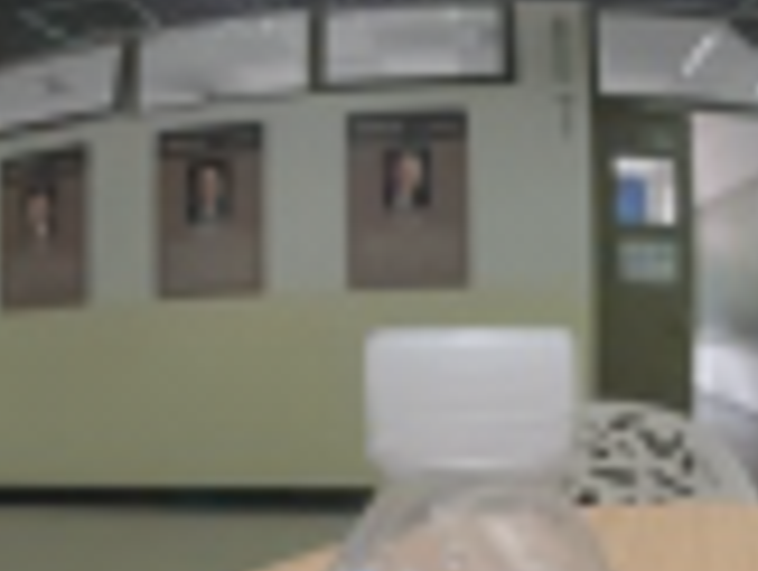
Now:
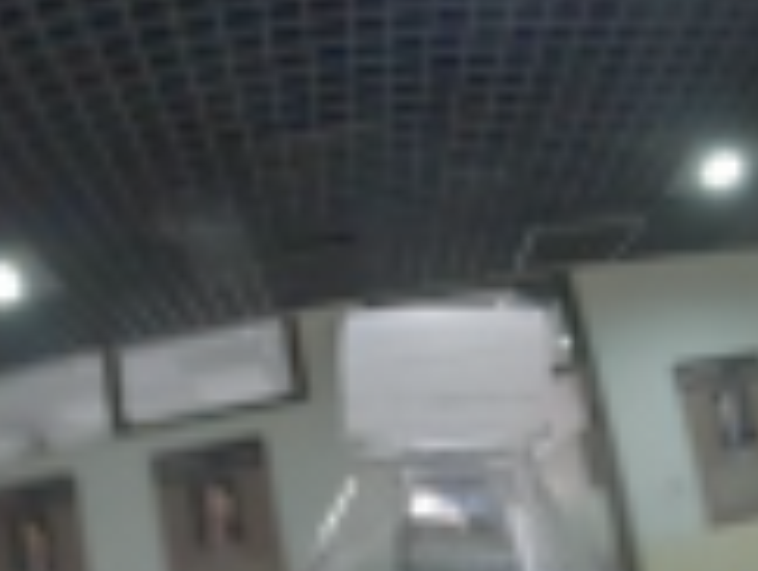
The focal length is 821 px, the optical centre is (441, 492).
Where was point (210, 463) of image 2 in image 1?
[407, 129]
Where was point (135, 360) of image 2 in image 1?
[342, 22]
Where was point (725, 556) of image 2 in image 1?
out of view
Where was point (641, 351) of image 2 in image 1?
out of view
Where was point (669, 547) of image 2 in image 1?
out of view
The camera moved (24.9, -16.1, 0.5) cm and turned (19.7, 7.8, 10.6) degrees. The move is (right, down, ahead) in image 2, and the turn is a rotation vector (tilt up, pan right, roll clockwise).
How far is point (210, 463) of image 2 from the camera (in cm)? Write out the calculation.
Match in image 1: (407, 129)
Lens distortion: too large to triangulate
Estimated depth ≈ 400.4 cm
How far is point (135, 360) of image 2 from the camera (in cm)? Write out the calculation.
Match in image 1: (342, 22)
Lens distortion: too large to triangulate
Estimated depth ≈ 402.4 cm
